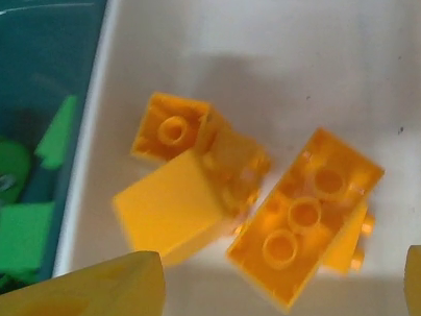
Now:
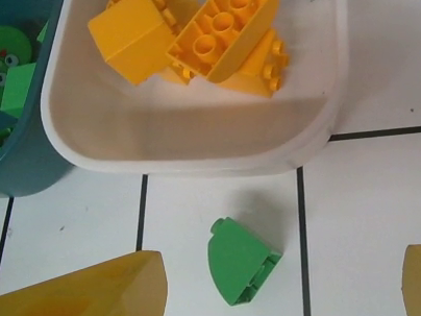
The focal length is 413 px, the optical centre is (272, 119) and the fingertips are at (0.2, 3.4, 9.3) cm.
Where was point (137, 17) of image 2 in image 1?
[184, 206]
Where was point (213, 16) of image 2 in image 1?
[291, 200]
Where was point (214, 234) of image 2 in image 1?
out of view
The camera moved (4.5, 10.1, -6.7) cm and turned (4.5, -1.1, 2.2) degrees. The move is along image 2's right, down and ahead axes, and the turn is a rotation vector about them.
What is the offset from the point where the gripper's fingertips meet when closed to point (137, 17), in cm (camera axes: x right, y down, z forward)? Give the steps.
In image 1: (184, 206)
Lens distortion: small
Corrected for the turn = (184, 206) rotated by (-4.5, 1.1, -2.2) degrees = (195, 243)
Disparity in y = 243 - 17 = 226 px
Pixels from centre = 243 - 119 = 124 px
Depth = (focal length * move down - pixels from centre * move ahead) / disparity = (413 * 10.1 - 124 * (-6.7)) / 226 = (4171.3 - (-830.8)) / 226 = 5002.1 / 226 = 22.1 cm
Right of the camera = (x - centre x) * depth / focal length = (137 - 272) * 22.1 / 413 = -7.2 cm
Down from the camera = (y - centre y) * depth / focal length = (17 - 119) * 22.1 / 413 = -5.5 cm
Offset = (right, down, depth) - fingertips = (-7.2, -5.5, 22.1) - (0.2, 3.4, 9.3) = (-7.4, -8.9, 12.8) cm
Between the fingers? no
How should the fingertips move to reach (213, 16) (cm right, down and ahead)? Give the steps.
In image 1: (291, 200)
Lens distortion: small
Corrected for the turn = (291, 200) rotated by (-4.5, 1.1, -2.2) degrees = (303, 233)
Disparity in y = 233 - 16 = 217 px
Pixels from centre = 233 - 119 = 114 px
Depth = (focal length * move down - pixels from centre * move ahead) / disparity = (413 * 10.1 - 114 * (-6.7)) / 217 = (4171.3 - (-763.8)) / 217 = 4935.1 / 217 = 22.7 cm
Right of the camera = (x - centre x) * depth / focal length = (213 - 272) * 22.7 / 413 = -3.2 cm
Down from the camera = (y - centre y) * depth / focal length = (16 - 119) * 22.7 / 413 = -5.7 cm
Offset = (right, down, depth) - fingertips = (-3.2, -5.7, 22.7) - (0.2, 3.4, 9.3) = (-3.4, -9.1, 13.4) cm
Between the fingers? no
